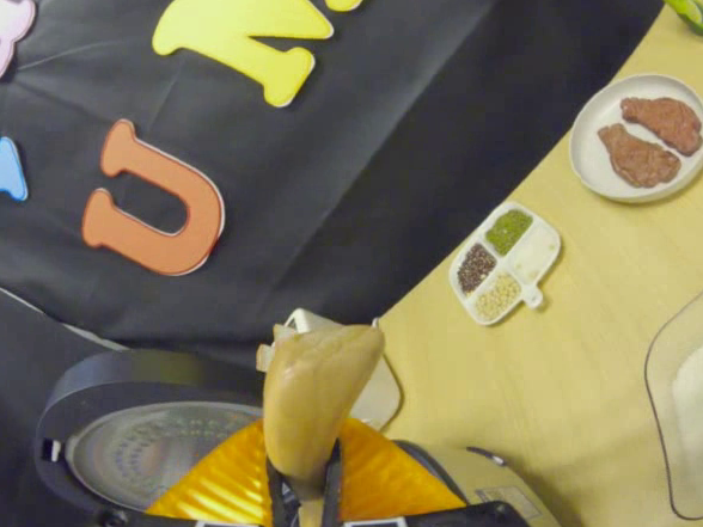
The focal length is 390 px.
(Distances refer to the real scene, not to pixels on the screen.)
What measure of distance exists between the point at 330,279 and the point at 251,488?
25.57 inches

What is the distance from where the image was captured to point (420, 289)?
674mm

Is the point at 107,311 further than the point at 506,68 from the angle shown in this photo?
Yes

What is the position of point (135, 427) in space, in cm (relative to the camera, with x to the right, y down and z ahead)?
(-13.1, 11.8, 19.3)

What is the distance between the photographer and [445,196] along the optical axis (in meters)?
0.648

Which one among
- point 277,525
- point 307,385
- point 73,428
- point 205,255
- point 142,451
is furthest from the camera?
point 205,255

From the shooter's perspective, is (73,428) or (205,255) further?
(205,255)

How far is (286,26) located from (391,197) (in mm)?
366

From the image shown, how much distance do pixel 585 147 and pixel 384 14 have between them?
0.364 m

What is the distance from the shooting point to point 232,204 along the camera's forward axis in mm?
646

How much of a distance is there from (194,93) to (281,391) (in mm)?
618

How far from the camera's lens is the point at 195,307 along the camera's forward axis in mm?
753

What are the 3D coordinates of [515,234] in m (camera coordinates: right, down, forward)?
(0.230, -0.044, 0.502)

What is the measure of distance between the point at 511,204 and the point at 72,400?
22.61 inches

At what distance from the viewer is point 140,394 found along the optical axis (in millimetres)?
170

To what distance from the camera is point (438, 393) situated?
488 millimetres

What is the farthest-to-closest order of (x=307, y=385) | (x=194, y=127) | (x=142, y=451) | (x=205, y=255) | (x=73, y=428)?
1. (x=205, y=255)
2. (x=194, y=127)
3. (x=142, y=451)
4. (x=73, y=428)
5. (x=307, y=385)

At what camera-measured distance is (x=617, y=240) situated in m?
0.356

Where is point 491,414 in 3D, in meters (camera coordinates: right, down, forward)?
(0.167, 0.193, 0.392)

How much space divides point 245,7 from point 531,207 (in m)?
0.556

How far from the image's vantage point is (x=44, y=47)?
0.435 m

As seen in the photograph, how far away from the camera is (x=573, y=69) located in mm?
505

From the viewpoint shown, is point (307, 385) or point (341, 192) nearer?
point (307, 385)
